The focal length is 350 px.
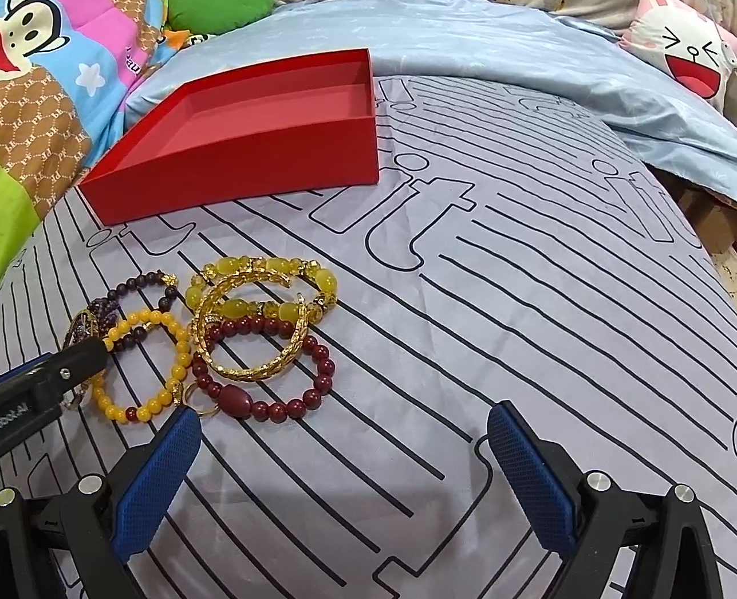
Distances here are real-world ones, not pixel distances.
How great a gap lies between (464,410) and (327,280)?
0.298 feet

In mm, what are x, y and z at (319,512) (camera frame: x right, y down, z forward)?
(-17, 80, 115)

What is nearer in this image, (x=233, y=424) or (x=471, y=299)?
(x=233, y=424)

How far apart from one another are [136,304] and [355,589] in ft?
0.640

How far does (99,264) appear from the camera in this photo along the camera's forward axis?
8.38 inches

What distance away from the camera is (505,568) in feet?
0.311

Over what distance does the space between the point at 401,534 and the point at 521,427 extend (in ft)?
0.197

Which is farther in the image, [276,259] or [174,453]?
[276,259]

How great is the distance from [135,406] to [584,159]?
37.0 centimetres

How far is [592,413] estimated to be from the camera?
0.128 meters

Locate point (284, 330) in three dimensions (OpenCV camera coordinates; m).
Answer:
(-0.040, 0.014, 0.164)

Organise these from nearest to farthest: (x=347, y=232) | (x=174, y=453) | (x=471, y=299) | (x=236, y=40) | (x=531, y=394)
(x=174, y=453)
(x=531, y=394)
(x=471, y=299)
(x=347, y=232)
(x=236, y=40)

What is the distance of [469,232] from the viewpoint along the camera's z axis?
0.199 meters

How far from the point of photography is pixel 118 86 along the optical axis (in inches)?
15.67

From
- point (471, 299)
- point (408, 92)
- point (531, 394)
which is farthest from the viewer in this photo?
point (408, 92)

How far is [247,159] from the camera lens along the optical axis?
20.9cm

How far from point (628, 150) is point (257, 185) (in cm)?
36.7

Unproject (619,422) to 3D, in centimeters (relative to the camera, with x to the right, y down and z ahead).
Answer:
(11.4, 5.3, 12.3)

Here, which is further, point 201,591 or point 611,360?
point 611,360

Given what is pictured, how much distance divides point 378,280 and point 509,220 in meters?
0.093

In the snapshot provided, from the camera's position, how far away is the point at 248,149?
20.3cm

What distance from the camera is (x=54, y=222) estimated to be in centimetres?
26.8

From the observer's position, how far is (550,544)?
0.062 m
